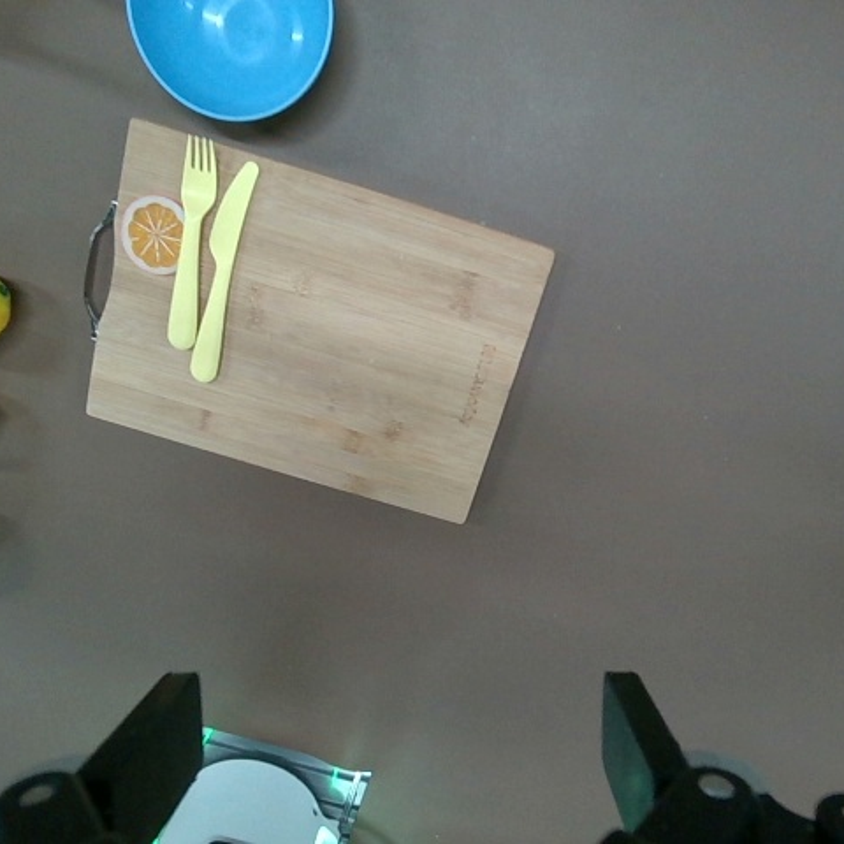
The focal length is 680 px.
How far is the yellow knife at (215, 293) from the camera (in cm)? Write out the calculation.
Physical size ~ 16.7 cm
Endpoints: (199, 379), (241, 167)
Apparent size = sqrt((241 - 199)**2 + (379 - 167)**2) = 216 px
Distance = focal length * physical size / apparent size = 680 * 16.7 / 216 = 52.6 cm
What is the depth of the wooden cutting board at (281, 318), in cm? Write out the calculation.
Physical size ~ 32.5 cm
Endpoints: (113, 266), (509, 390)
Apparent size = sqrt((509 - 113)**2 + (390 - 266)**2) = 415 px
Distance = focal length * physical size / apparent size = 680 * 32.5 / 415 = 53.3 cm
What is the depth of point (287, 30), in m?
0.48
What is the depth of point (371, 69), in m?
0.50
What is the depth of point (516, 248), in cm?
51.9
